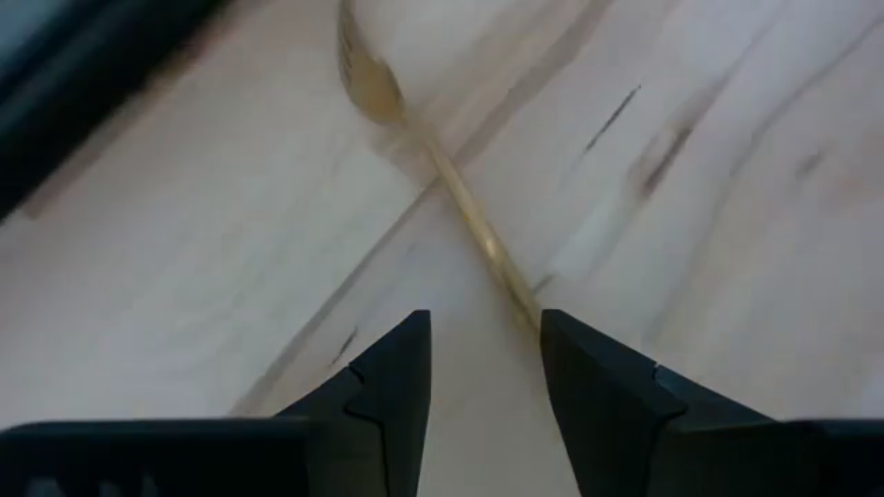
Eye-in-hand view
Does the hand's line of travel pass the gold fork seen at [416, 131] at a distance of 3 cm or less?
No.
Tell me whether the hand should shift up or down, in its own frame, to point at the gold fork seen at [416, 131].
Up.
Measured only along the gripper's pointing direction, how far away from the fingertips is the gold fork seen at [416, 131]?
Approx. 4.5 cm.
